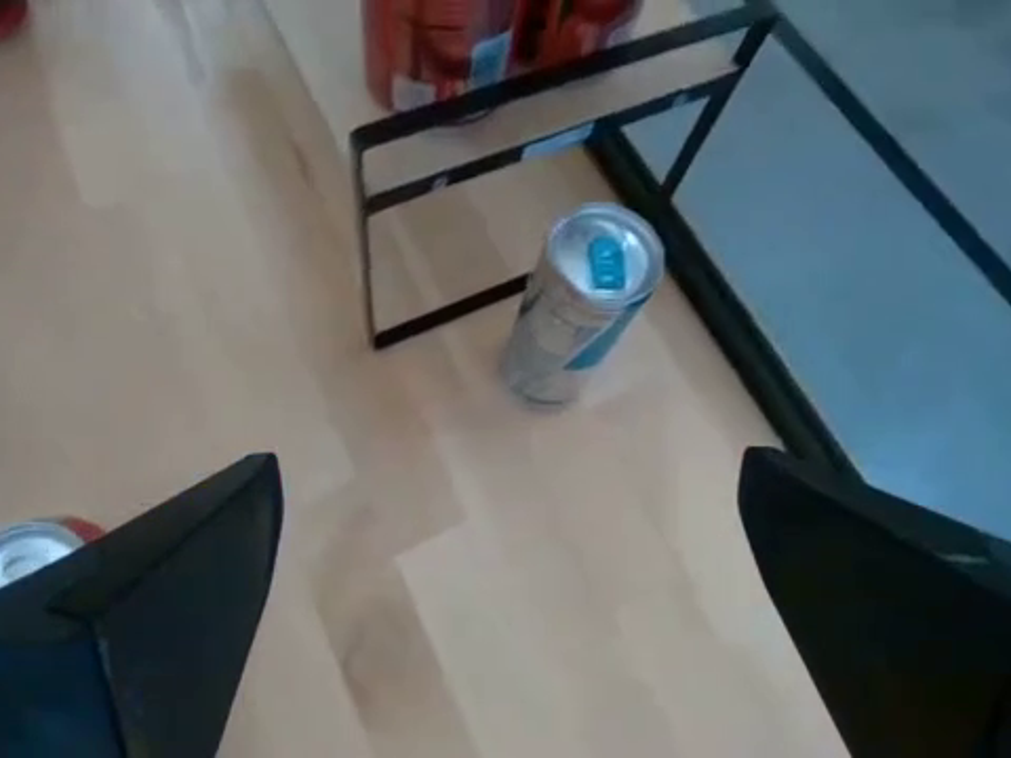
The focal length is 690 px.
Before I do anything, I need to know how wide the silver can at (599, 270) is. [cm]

My estimate is 4.9 centimeters.

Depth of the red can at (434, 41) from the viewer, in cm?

Roughly 25.6 centimeters from the viewpoint.

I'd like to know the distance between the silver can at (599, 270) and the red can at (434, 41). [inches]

Around 4.6 inches.

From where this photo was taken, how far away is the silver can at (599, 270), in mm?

The depth is 303 millimeters.

